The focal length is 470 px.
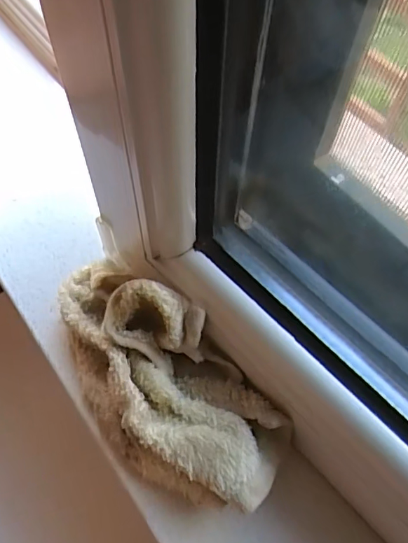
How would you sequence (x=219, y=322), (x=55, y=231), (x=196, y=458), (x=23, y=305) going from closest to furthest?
(x=196, y=458), (x=219, y=322), (x=23, y=305), (x=55, y=231)

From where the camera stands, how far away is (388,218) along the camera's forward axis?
0.867 ft

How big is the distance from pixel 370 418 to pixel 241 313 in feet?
0.255

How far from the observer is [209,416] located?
24.2 cm

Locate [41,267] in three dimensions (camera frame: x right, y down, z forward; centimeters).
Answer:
(-11.5, -0.3, 32.5)

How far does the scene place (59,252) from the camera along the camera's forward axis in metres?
0.332

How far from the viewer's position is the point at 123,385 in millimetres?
245

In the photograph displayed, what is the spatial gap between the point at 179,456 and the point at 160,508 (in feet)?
0.126

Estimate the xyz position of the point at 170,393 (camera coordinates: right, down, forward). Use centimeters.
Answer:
(-1.8, 6.5, 24.5)

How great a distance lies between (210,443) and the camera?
23.2 centimetres

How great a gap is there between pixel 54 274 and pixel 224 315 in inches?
5.46

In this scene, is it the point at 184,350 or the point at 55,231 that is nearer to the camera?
the point at 184,350

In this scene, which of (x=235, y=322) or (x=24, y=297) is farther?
(x=24, y=297)

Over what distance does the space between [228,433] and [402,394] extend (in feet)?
0.283

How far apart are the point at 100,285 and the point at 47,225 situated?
0.301ft

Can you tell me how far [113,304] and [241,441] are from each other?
3.92 inches

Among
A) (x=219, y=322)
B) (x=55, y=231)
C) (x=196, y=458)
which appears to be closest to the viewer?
(x=196, y=458)

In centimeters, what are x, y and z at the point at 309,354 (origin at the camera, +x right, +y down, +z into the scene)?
(5.0, 4.0, 22.2)

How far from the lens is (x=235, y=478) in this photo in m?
0.221

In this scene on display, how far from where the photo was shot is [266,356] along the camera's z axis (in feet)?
0.779

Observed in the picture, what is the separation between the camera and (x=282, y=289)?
0.245 metres

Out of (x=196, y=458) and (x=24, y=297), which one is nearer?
(x=196, y=458)

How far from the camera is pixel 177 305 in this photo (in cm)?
24.9
